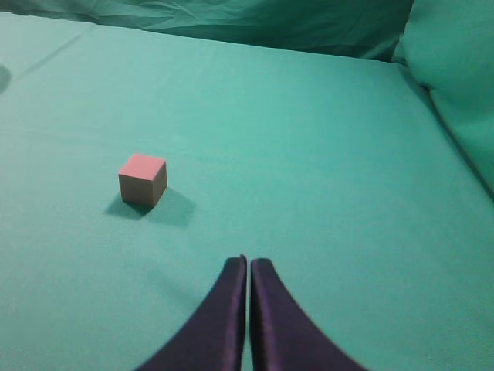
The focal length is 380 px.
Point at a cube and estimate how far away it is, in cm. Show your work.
Location: (143, 177)
Opposite edges: (138, 203), (147, 155)
Size in the image = sqrt((147 - 138)^2 + (203 - 155)^2) = 49 px
Real size: about 4.4 cm
Depth = focal length * real size / size in the image = 380 * 4.4 / 49 = 34.1 cm
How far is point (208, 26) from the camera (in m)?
0.685
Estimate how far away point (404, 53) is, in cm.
63.3
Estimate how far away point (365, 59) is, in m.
0.648
